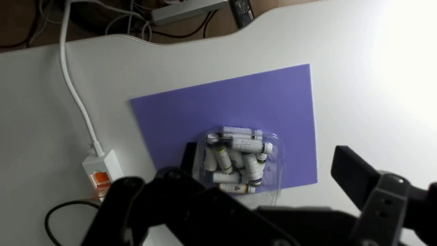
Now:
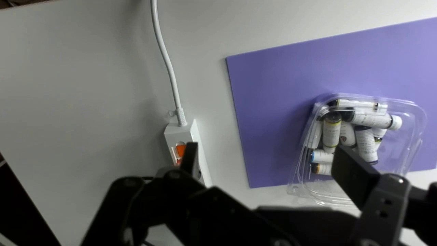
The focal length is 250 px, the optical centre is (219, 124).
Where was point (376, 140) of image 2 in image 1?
[260, 162]
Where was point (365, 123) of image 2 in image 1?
[243, 149]
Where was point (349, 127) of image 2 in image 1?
[235, 152]
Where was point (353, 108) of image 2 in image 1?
[233, 137]
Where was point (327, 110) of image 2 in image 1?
[215, 140]
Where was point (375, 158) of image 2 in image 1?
[258, 176]
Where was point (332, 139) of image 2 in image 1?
[223, 163]
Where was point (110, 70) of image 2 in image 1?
[34, 111]
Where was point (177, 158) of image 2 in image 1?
[97, 183]
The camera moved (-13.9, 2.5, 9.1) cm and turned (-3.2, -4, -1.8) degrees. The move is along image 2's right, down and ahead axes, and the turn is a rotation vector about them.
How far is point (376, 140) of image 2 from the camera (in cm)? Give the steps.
Same point in image 1: (260, 162)
Lens distortion: small
Corrected for the turn = (260, 162) rotated by (3.2, 4, 1.8) degrees = (277, 150)
Shift in x = 277 - 376 = -99 px
Pixels from centre = 277 - 219 = 58 px
Depth = (focal length · move right - pixels from centre · move ahead) / shift = (250 · (-13.9) - 58 · 9.1) / (-99) = (-3475 - 527.8) / (-99) = -4002.8 / (-99) = 40.4 cm
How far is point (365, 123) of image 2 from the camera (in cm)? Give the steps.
Same point in image 1: (243, 149)
Lens distortion: small
Corrected for the turn = (243, 149) rotated by (3.2, 4, 1.8) degrees = (260, 136)
Shift in x = 260 - 365 = -105 px
Pixels from centre = 260 - 219 = 41 px
Depth = (focal length · move right - pixels from centre · move ahead) / shift = (250 · (-13.9) - 41 · 9.1) / (-105) = (-3475 - 373.1) / (-105) = -3848.1 / (-105) = 36.6 cm
